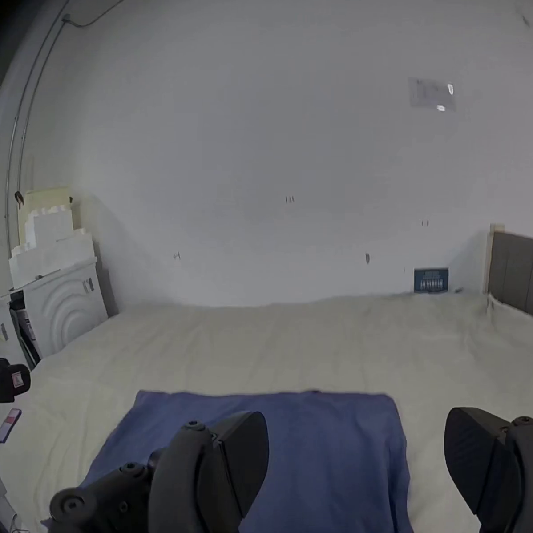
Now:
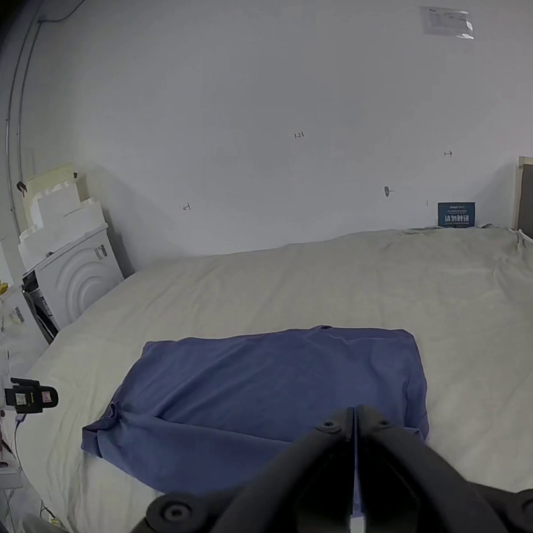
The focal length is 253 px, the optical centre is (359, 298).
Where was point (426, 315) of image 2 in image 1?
[404, 379]
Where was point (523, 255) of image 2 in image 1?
[492, 318]
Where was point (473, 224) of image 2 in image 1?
[446, 288]
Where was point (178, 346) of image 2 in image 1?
[172, 399]
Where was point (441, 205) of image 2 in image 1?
[417, 271]
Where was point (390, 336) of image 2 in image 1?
[373, 399]
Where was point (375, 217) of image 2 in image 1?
[356, 282]
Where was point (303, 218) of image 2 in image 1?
[288, 279]
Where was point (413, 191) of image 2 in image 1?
[391, 258]
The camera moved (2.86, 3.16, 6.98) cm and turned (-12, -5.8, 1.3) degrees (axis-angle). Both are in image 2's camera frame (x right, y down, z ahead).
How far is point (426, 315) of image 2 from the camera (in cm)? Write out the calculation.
In image 1: (404, 379)
Lens distortion: small
Without the rotation = (404, 379) rotated by (12, 5.8, -1.3) degrees = (430, 323)
Shift in y = 323 - 315 = 8 px, too small to triangulate
Depth by eye ≈ 52.4 cm
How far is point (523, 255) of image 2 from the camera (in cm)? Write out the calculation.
In image 1: (492, 318)
Lens distortion: too large to triangulate
Depth by eye ≈ 69.7 cm
